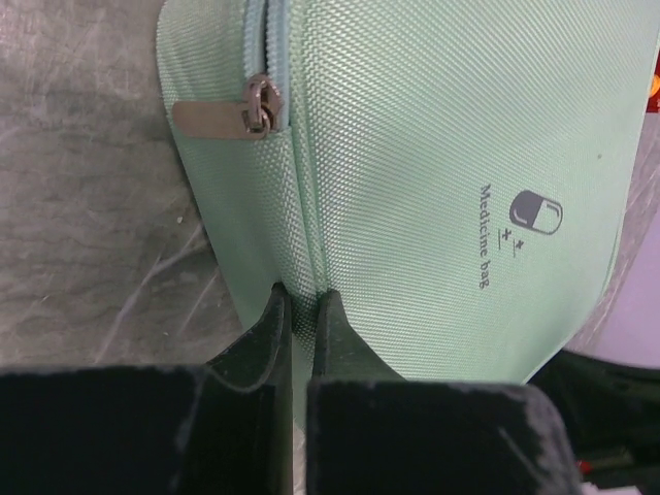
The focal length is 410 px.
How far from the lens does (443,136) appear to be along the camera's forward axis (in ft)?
0.48

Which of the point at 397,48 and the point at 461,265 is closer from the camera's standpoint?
the point at 397,48

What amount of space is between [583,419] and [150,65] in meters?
0.32

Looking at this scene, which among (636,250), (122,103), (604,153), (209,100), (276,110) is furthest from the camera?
(636,250)

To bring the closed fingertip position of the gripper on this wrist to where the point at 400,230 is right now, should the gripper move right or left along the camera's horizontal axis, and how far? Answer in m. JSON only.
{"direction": "right", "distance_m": 0.033}

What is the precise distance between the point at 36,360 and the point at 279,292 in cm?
11.6

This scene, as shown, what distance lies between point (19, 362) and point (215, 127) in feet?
0.42

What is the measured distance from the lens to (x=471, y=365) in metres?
0.20

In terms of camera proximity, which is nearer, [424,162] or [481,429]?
[481,429]

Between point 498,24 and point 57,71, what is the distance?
15.9 centimetres

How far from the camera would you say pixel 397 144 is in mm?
135

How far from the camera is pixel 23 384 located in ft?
0.11

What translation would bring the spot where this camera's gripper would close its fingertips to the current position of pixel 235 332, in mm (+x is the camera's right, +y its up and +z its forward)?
(-45, -28, 73)

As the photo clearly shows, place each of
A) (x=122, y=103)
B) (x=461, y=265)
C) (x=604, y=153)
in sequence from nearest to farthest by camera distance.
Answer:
1. (x=122, y=103)
2. (x=461, y=265)
3. (x=604, y=153)

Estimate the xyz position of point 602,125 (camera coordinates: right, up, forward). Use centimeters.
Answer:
(14.2, 6.5, 20.6)

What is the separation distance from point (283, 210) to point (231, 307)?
0.11 m

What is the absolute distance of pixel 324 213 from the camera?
0.13 meters

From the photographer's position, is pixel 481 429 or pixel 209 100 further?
pixel 209 100

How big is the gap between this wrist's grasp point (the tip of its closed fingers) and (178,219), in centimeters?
7.8

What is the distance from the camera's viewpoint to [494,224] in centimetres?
18.0

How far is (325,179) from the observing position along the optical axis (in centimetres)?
12.4

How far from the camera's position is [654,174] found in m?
0.59

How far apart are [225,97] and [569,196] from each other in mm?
180

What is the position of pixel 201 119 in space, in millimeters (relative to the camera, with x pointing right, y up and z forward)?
(-43, 44, 135)

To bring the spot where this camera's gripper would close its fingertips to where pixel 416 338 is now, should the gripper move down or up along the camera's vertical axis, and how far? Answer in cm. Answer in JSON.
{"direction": "down", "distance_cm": 2.0}

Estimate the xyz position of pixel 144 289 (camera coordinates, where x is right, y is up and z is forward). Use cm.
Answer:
(-8.4, -1.8, 18.4)

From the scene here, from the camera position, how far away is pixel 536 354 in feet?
0.81
